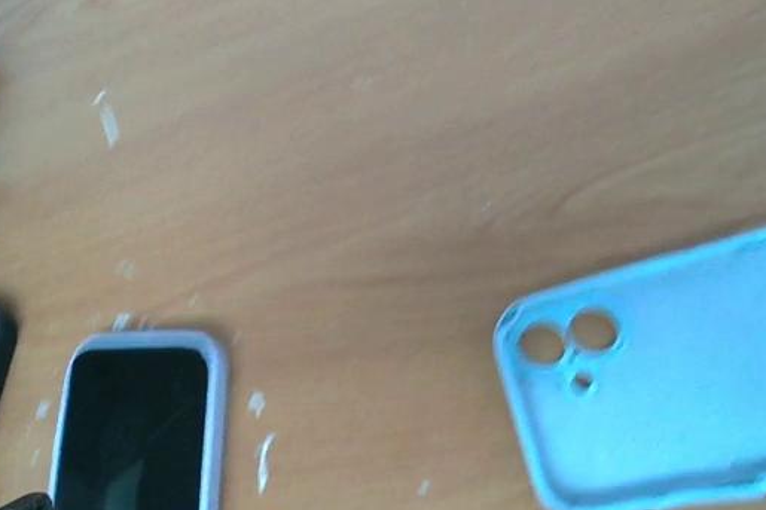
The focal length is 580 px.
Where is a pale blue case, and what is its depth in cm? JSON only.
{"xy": [692, 414], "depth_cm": 18.6}
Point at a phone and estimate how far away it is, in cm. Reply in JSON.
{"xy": [140, 427], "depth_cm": 23.8}
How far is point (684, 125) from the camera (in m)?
0.21
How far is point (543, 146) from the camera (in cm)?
22.4
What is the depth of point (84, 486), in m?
0.24
